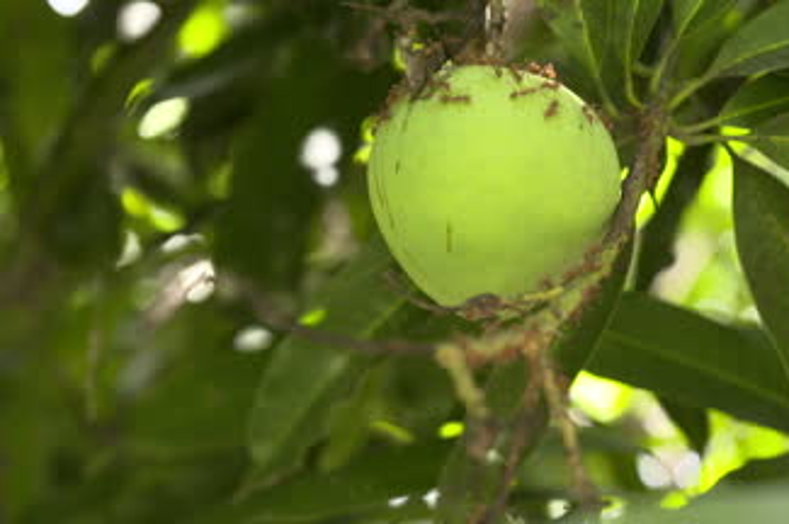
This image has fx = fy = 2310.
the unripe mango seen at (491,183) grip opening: 7.5 cm
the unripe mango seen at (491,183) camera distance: 68.0 cm
